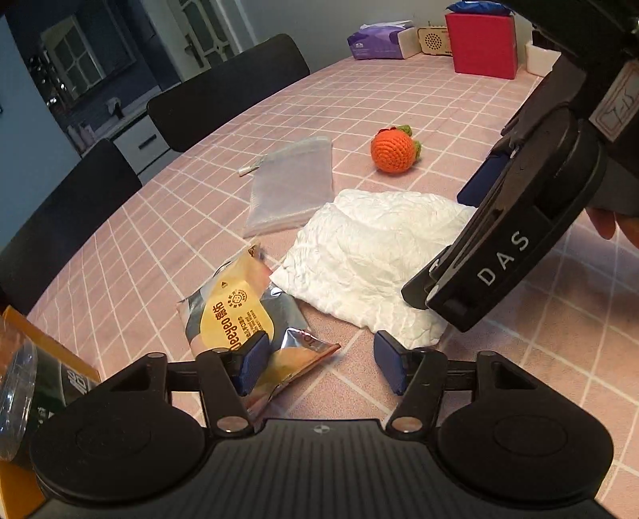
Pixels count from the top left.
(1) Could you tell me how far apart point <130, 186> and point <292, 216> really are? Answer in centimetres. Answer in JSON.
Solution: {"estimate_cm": 44.2}
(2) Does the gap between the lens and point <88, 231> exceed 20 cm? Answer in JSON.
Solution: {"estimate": true}
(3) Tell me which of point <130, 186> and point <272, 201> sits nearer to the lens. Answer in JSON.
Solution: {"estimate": "point <272, 201>"}
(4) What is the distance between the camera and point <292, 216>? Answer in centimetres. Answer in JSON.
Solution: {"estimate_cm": 24.5}
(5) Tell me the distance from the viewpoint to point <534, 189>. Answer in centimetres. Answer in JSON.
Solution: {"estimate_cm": 6.8}
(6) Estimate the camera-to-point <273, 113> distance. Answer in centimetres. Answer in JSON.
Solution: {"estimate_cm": 46.8}
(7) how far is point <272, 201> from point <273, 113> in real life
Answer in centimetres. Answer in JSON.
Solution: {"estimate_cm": 28.9}
